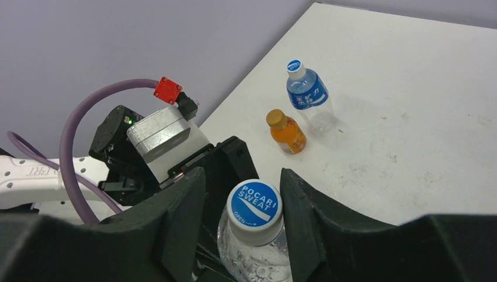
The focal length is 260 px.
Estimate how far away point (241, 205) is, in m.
0.134
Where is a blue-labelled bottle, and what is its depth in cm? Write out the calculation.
Location: (306, 88)
Opposite edges: (294, 105), (324, 86)
Size in the image = √((324 - 294)² + (105 - 86)²) = 36 px
Real size ≈ 7.0 cm
Distance from the camera = focal length · real size / size in the image = 260 · 7.0 / 36 = 50.6 cm
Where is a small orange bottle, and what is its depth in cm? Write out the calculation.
Location: (287, 134)
Opposite edges: (275, 140), (295, 122)
Size in the image = √((295 - 275)² + (140 - 122)²) = 27 px
Real size ≈ 5.9 cm
Distance from the camera = focal length · real size / size in the image = 260 · 5.9 / 27 = 56.8 cm
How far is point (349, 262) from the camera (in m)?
0.055
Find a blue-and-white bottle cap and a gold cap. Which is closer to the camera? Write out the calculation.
Blue-and-white bottle cap: pixel (254, 205), depth ≈ 13.3 cm
Gold cap: pixel (275, 117), depth ≈ 53.6 cm
Depths: 13.3 < 53.6
Answer: blue-and-white bottle cap
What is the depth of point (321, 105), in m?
0.530
